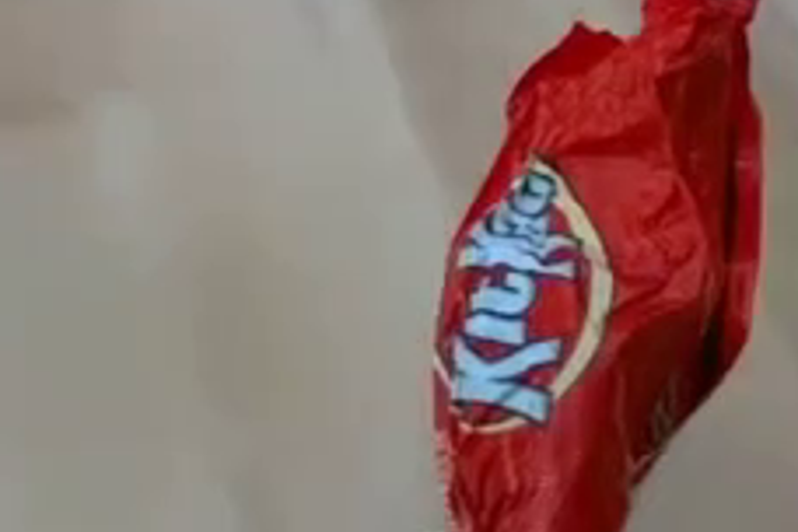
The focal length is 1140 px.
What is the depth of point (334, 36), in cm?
20.4
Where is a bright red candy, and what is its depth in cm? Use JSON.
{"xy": [589, 313], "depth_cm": 9.8}
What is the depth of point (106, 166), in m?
0.190
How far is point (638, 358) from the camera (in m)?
0.099
